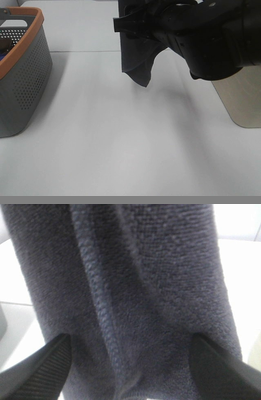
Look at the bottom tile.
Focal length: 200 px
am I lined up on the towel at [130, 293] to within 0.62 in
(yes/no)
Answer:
no
